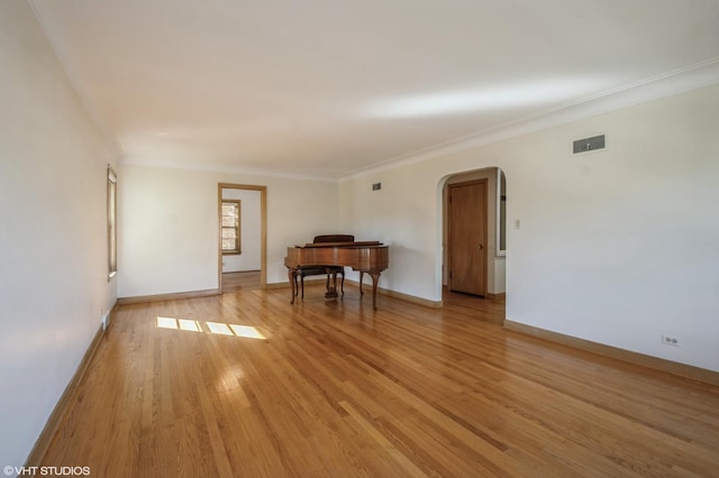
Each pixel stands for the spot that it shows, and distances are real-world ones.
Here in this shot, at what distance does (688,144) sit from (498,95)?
1.58 m

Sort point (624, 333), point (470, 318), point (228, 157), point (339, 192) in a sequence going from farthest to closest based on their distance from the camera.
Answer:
point (339, 192), point (228, 157), point (470, 318), point (624, 333)

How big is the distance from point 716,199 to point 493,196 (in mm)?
3270

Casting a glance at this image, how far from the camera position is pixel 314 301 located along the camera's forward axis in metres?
5.49

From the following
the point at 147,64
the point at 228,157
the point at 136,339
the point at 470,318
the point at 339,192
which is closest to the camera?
the point at 147,64

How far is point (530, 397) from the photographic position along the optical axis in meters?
2.34

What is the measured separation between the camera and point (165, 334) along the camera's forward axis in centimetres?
374

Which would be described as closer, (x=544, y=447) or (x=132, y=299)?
(x=544, y=447)

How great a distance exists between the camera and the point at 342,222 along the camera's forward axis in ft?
24.5

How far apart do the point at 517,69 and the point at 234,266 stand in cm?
865

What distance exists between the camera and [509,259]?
3.99 meters

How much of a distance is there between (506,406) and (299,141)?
12.8 feet

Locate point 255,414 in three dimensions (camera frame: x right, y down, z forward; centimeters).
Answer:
(-70, 118, 211)

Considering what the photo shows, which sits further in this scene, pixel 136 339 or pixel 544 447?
pixel 136 339

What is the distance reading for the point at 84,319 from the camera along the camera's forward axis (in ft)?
9.42

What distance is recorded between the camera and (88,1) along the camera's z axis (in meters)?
1.73

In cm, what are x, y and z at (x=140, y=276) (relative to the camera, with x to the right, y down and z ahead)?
(-372, 64, 538)

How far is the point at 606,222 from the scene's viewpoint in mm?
3104

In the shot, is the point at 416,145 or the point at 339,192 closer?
the point at 416,145

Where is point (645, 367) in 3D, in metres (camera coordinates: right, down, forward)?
(2.58, 1.16, 2.85)

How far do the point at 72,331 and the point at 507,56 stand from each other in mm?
3912

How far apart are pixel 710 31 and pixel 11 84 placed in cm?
400

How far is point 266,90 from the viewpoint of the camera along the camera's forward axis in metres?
2.82
